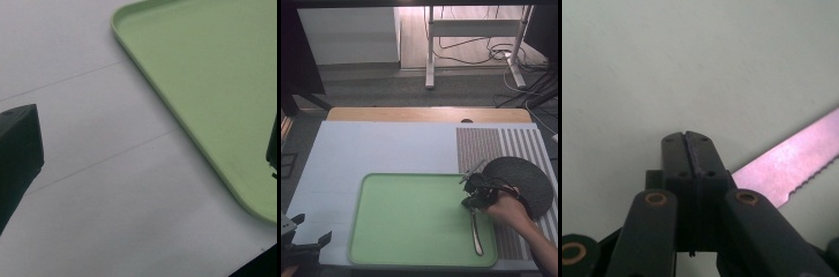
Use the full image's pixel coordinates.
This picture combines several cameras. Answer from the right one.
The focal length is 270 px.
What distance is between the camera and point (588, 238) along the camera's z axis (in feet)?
0.188

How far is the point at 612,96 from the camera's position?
0.115 meters

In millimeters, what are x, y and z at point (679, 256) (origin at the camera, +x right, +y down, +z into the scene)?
(-9, 49, 112)

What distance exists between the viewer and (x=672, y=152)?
8.6 centimetres

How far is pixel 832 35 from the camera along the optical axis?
0.121 m

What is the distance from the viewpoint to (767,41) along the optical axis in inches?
4.73

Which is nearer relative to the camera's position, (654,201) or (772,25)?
(654,201)

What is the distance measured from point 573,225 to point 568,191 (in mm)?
15

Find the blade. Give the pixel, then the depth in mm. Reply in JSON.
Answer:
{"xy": [824, 142], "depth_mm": 118}

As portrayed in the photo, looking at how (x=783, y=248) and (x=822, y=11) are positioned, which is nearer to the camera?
(x=783, y=248)

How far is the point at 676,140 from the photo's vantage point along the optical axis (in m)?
0.103

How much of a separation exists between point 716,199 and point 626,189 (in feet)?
0.164

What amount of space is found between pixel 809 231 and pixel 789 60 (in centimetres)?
7.0

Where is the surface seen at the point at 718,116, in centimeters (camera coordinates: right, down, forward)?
(0.7, -0.9, 11.7)

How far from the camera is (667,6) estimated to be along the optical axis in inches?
4.71

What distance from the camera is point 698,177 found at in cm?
7.7

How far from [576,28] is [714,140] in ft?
0.265
